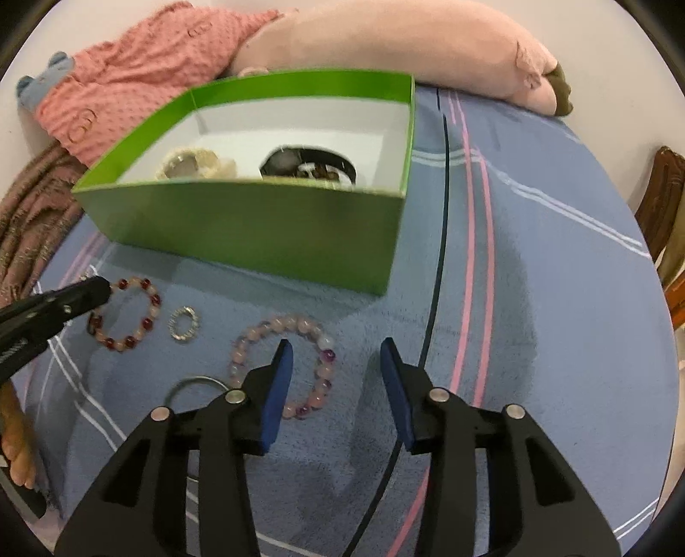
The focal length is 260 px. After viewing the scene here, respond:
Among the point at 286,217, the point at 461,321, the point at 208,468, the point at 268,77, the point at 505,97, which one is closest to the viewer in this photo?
the point at 208,468

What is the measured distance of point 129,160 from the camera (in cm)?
19.2

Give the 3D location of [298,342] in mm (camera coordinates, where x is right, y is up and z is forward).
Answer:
(-21, -33, 138)

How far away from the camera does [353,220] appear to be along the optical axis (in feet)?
0.348

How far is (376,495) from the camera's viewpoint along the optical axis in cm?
9.2

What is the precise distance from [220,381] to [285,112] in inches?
10.91

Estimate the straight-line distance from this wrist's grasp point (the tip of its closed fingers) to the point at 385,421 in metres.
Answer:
0.042

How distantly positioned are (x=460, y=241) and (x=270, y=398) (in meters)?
0.156

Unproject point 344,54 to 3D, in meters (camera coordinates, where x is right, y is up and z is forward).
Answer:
(0.010, 0.382, 0.324)

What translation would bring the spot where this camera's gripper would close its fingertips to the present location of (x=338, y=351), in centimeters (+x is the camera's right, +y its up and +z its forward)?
(-0.1, -0.1, 0.5)

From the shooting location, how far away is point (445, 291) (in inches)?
5.90

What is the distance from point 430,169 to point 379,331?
0.535ft

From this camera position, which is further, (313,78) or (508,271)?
(313,78)

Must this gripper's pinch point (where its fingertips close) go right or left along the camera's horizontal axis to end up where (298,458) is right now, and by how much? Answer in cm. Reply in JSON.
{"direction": "left", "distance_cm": 2.0}

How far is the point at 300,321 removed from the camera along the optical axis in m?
0.144

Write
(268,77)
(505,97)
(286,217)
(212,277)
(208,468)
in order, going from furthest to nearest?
(505,97) → (268,77) → (212,277) → (286,217) → (208,468)

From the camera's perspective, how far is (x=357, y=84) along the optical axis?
21.3 centimetres

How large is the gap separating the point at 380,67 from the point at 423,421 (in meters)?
0.484

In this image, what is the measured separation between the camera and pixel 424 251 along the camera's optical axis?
6.54 inches

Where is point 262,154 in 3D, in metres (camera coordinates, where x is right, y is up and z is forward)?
(-0.078, 0.129, 0.241)

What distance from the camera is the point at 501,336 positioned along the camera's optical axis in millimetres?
131

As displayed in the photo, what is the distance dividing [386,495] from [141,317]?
0.619ft

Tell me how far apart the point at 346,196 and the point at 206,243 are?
10.1 centimetres

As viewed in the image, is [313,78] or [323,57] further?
[323,57]

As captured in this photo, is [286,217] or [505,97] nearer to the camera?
[286,217]

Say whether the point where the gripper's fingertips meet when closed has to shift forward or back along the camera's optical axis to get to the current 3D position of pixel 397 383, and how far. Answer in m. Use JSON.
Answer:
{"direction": "back", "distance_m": 0.042}

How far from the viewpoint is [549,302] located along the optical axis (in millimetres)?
139
